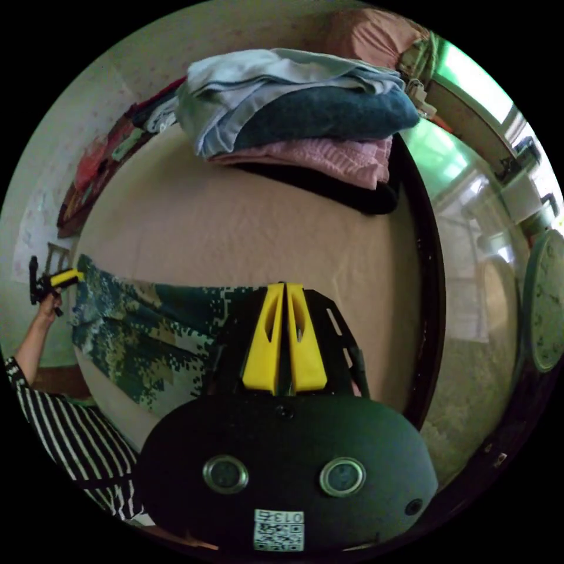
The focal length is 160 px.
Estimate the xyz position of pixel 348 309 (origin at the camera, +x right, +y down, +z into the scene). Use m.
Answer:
(0.086, 0.029, 0.207)

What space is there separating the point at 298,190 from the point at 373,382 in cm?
31.2

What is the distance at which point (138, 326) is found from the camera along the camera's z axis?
0.23 metres

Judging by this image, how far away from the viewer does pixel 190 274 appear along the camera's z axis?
235 millimetres

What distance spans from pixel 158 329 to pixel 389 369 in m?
0.37

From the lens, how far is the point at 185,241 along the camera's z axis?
24.4cm

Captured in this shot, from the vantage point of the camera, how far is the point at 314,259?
0.22 m

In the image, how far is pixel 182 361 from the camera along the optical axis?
0.21 m

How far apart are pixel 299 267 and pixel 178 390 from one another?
0.922ft

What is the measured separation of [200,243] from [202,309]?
0.11 m

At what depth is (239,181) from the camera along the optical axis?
24.9 cm

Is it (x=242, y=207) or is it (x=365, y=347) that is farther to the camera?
(x=242, y=207)

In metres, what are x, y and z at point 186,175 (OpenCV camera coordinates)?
(-0.207, -0.239, 0.268)

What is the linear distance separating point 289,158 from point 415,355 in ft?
1.16

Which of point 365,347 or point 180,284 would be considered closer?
point 365,347

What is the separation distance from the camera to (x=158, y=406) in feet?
0.68

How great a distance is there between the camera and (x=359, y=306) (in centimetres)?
20.6

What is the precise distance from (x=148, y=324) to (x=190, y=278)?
0.12 metres

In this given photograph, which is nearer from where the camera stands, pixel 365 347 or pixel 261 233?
pixel 365 347

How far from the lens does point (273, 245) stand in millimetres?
228

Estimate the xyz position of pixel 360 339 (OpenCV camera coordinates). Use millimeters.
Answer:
(104, 71, 200)
